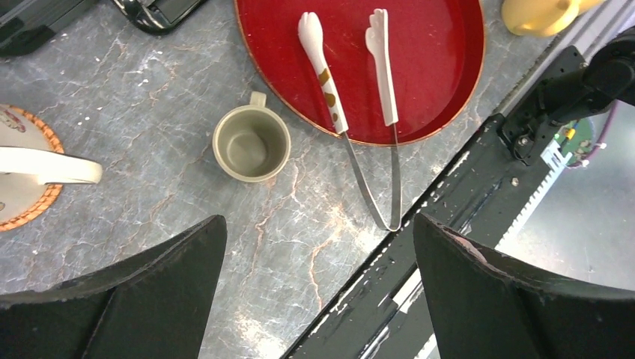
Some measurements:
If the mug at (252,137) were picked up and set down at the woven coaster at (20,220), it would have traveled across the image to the left.
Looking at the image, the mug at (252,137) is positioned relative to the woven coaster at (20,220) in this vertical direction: up.
